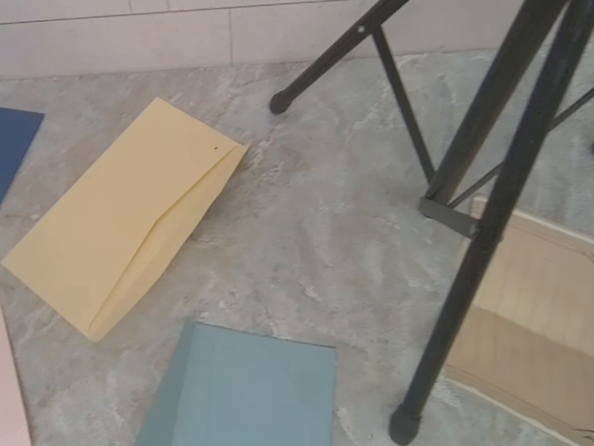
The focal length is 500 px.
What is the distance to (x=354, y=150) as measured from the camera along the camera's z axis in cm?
49.7

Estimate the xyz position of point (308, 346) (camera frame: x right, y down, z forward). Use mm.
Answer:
(5, 89, 405)

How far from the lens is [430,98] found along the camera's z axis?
534 millimetres

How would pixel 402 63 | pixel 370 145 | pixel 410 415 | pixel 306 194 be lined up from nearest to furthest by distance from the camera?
pixel 410 415
pixel 306 194
pixel 370 145
pixel 402 63

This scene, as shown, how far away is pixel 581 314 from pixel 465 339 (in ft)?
0.306

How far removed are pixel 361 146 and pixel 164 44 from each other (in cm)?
22.6

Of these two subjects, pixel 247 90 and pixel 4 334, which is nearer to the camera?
pixel 4 334

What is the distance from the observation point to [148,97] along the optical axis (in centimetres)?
51.5

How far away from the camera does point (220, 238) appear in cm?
44.3

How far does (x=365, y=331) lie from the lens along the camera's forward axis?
41.5 centimetres

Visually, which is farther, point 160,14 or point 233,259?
point 160,14

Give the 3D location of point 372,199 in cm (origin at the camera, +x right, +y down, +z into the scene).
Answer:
(6.4, -2.1, 47.3)

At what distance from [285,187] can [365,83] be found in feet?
0.494

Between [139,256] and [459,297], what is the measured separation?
0.844ft

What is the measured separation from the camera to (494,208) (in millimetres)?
285

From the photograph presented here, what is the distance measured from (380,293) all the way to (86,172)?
293 mm

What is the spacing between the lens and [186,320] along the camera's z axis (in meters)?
0.406

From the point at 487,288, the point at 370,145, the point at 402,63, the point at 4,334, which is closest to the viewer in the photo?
the point at 4,334

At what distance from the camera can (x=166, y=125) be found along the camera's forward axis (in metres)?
0.498

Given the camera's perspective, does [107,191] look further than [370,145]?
No

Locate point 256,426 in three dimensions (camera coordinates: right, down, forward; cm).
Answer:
(-3.3, 13.7, 37.5)

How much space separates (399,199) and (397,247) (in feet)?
0.150

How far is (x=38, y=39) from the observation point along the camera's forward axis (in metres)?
0.477
